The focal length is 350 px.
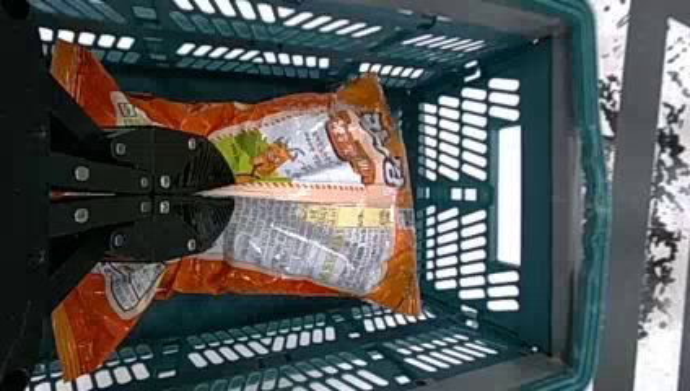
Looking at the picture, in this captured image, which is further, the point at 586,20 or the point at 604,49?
the point at 604,49

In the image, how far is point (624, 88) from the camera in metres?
1.664

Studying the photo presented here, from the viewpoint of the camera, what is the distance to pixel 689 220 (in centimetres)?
192.0

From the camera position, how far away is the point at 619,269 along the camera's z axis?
5.561 ft

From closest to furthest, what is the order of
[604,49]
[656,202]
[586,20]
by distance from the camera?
[586,20] → [604,49] → [656,202]

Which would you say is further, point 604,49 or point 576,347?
point 604,49

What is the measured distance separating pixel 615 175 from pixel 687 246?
2.472 ft

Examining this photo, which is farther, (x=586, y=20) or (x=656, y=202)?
(x=656, y=202)

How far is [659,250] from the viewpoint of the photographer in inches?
71.78

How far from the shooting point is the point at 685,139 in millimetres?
1885

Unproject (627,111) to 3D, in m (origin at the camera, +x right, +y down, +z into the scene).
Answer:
(1.354, -0.395, 1.677)

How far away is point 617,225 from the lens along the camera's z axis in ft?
5.497

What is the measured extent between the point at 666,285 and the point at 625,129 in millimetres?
892

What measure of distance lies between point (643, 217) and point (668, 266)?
0.351 meters

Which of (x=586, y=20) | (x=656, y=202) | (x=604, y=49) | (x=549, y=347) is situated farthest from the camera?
(x=656, y=202)

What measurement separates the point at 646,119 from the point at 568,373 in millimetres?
2128

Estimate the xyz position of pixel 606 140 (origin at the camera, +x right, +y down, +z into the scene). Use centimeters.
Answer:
(121.2, -24.6, 162.4)

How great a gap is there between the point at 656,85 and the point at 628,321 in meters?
1.194

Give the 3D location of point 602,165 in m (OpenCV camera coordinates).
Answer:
(0.132, -0.015, 0.179)

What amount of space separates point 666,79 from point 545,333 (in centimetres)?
230.6

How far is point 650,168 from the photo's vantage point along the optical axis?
1766mm

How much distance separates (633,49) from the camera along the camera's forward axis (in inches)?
66.28

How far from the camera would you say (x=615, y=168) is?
1.658 m
